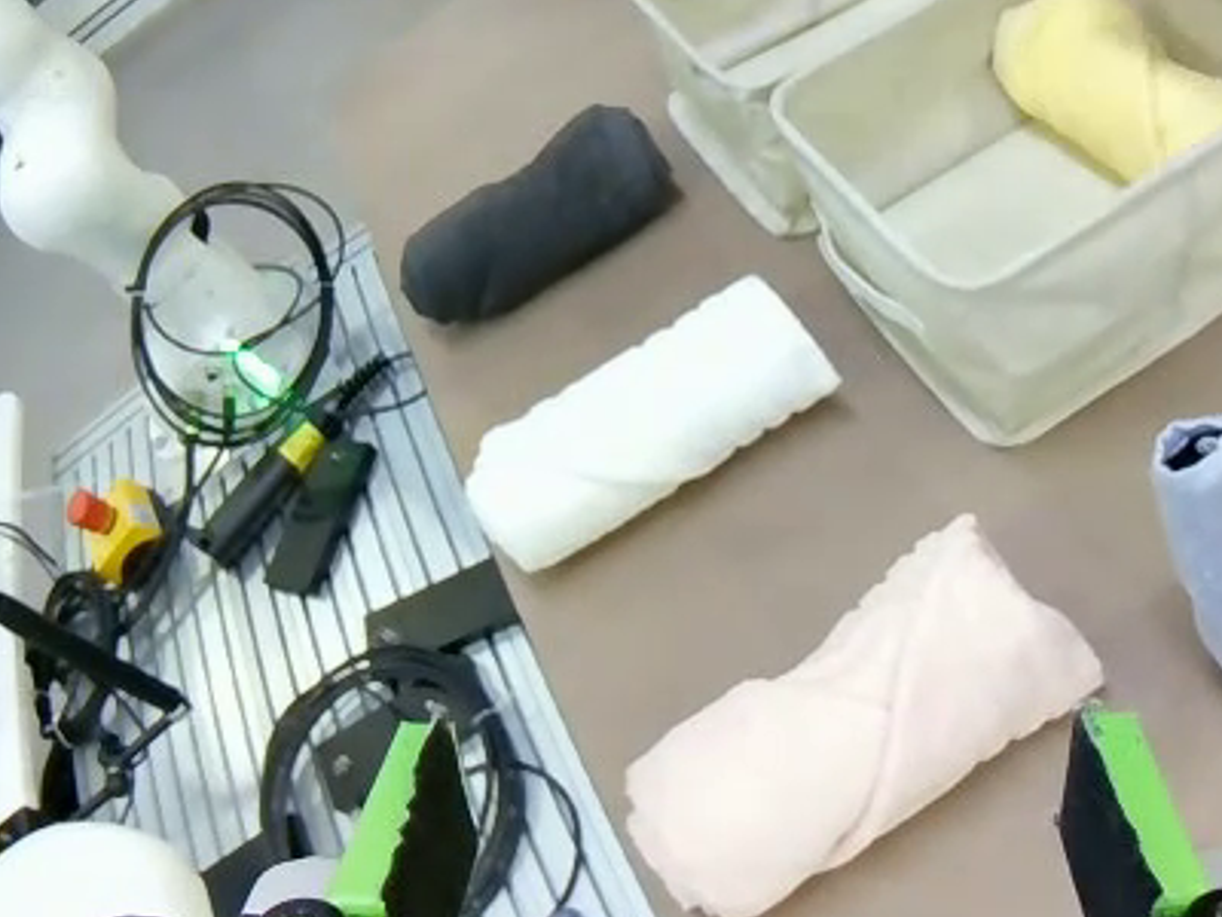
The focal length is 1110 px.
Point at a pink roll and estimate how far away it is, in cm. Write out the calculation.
Pixel: (853, 729)
Endpoints: (660, 881), (1035, 596)
Span in pixels = √((1035 - 660)² + (881 - 596)²) = 471 px
Physical span ≈ 21.2 cm
Depth = focal length · physical span / span in pixels = 1110 · 21.2 / 471 = 50.0 cm
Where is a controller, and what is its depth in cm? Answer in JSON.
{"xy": [288, 484], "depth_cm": 95.7}
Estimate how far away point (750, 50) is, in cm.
86.8
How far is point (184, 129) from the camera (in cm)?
308.2
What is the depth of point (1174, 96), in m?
0.619
